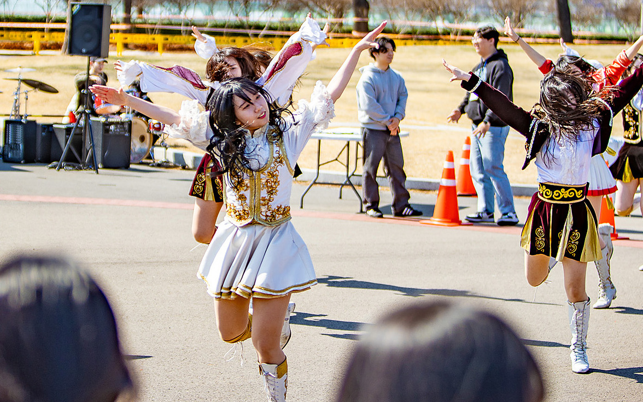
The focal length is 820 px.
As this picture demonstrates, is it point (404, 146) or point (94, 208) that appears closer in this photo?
point (94, 208)

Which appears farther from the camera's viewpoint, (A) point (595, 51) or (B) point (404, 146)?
(A) point (595, 51)

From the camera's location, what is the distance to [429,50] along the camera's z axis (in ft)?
120

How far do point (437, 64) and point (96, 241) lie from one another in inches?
1034

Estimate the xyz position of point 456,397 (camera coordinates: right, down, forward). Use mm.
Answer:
(187, 272, 1123)

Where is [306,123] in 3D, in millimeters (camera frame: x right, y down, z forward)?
(-75, -392, 4139)

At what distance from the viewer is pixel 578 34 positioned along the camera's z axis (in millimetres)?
50411

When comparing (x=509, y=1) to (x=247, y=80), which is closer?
(x=247, y=80)

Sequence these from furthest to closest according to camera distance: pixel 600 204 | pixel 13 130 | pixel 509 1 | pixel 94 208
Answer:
pixel 509 1 > pixel 13 130 > pixel 94 208 > pixel 600 204

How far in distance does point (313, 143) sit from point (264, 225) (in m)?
13.3

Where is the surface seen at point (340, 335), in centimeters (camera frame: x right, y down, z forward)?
(13, 92, 556)

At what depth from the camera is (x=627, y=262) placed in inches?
321

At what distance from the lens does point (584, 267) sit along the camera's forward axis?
493 cm

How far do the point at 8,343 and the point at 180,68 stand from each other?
3.51m

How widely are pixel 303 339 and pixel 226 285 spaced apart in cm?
178

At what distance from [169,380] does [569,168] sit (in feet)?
8.72

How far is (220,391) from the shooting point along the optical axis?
14.8 feet

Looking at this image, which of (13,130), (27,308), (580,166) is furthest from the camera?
(13,130)

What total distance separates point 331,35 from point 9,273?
44161 mm

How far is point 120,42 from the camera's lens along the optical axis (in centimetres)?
3326

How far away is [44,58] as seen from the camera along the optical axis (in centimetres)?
3212

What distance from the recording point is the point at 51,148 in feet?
49.9

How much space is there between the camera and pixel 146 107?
13.4ft
